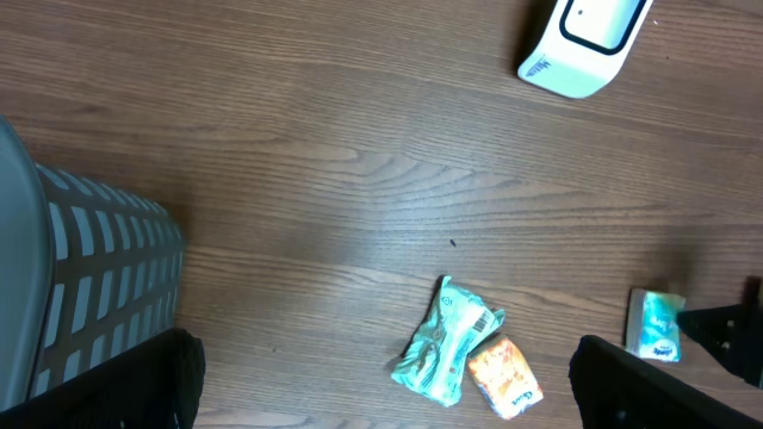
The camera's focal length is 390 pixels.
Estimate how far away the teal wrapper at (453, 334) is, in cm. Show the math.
Actual size ≈ 11.0 cm
Opposite edges: (421, 392), (475, 296)
Size in the image = √((475 - 421)² + (392 - 296)²) = 110 px
Depth = focal length · actual size / size in the image = 390 · 11.0 / 110 = 39.0 cm
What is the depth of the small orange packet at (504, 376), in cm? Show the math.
Actual size ≈ 5.5 cm
Opposite edges: (481, 391), (526, 363)
Size in the image = √((526 - 481)² + (391 - 363)²) = 53 px
Depth = focal length · actual size / size in the image = 390 · 5.5 / 53 = 40.5 cm
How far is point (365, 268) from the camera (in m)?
0.411
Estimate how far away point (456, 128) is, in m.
0.426
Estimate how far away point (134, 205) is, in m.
0.276
